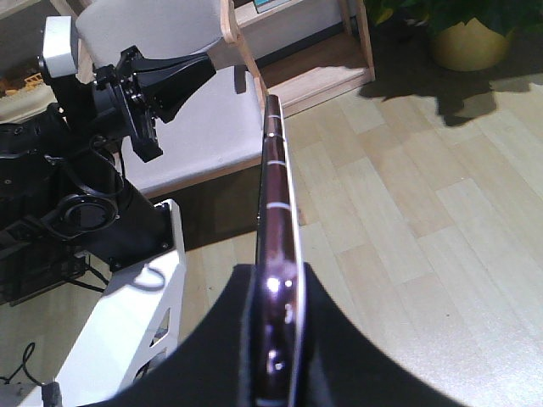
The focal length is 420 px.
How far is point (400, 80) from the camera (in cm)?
172.5
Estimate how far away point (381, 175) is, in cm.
147.7
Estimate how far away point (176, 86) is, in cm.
41.6
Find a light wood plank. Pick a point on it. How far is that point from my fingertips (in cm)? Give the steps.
Where the fingertips would meet: at (271, 294), depth ≈ 12.0 cm
Light wood plank: at (391, 236), depth ≈ 131.3 cm
Ahead = object depth - fingertip depth = 131.3 - 12.0 = 119.3 cm
Right of the fingertips ≈ 37.4 cm
Down from the fingertips ≈ 11.6 cm
Total distance = sqrt(ahead^2 + right^2 + down^2) = sqrt(119.3^2 + 37.4^2 + 11.6^2) = 125.6 cm
